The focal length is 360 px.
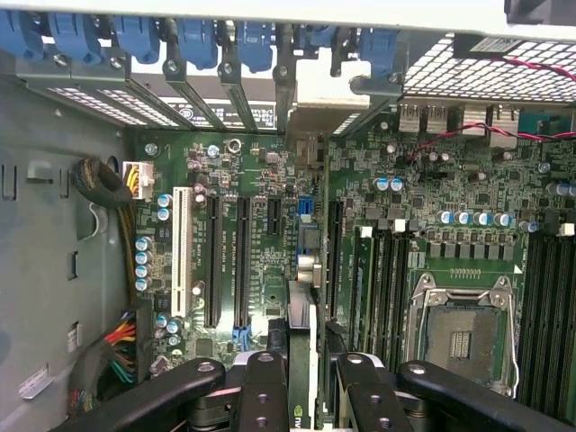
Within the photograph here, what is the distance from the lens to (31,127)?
0.486 feet

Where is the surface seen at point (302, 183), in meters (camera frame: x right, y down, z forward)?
(0.011, -0.025, 0.242)

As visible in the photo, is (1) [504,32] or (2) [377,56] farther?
(2) [377,56]

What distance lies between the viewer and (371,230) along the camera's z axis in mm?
225

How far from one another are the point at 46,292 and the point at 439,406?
0.17 m

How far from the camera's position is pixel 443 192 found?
0.24m

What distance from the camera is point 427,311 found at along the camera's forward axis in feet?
0.81

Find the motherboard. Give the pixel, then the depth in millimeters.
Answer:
(260, 181), 241 millimeters

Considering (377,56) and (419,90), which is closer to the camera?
(377,56)

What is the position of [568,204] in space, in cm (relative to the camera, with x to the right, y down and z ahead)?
(19.8, -1.1, 24.7)

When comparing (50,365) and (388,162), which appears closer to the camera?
(50,365)

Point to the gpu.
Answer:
(303, 328)

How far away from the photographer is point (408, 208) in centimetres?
24.4

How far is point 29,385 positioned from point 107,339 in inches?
1.87

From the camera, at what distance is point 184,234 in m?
0.23

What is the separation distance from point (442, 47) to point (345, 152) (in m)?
0.11

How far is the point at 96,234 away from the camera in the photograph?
0.20m

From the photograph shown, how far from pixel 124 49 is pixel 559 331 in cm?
31.6

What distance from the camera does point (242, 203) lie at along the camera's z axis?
238mm
